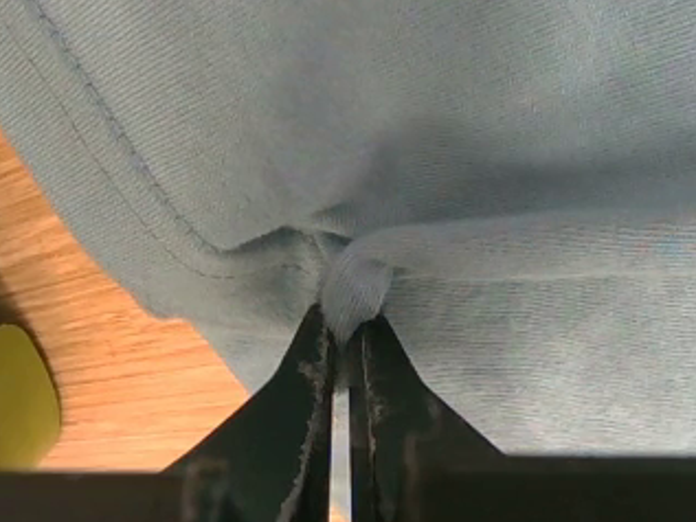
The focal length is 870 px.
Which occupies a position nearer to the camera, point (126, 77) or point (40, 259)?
point (126, 77)

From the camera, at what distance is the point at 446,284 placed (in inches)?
5.50

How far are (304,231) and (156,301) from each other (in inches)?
1.45

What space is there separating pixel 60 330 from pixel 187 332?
0.035 meters

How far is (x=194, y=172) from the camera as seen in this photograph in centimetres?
13.7

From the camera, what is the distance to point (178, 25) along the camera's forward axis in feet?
0.401

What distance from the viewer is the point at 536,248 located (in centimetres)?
12.3

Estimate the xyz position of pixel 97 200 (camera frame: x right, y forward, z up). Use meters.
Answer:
(-0.042, 0.146, 0.010)

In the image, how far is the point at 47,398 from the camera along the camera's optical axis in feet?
0.664

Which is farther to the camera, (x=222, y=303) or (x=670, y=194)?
(x=222, y=303)

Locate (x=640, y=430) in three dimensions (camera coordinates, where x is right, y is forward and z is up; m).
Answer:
(0.048, 0.142, -0.028)

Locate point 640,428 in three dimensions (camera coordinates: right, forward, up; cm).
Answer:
(4.8, 14.1, -2.7)

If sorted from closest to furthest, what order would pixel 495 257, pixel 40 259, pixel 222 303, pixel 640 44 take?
pixel 640 44 → pixel 495 257 → pixel 222 303 → pixel 40 259

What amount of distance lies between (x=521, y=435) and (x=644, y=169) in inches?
2.32

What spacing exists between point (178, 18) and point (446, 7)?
39mm

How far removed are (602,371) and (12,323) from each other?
0.128 meters

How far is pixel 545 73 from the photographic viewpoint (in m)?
0.109

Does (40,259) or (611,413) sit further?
(40,259)

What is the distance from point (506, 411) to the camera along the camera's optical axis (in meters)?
0.150

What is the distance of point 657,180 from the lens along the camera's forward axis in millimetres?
113

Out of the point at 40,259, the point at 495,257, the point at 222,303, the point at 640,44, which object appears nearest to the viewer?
the point at 640,44

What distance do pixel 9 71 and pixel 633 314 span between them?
10.4 centimetres

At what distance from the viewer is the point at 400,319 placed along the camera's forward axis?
5.84 inches
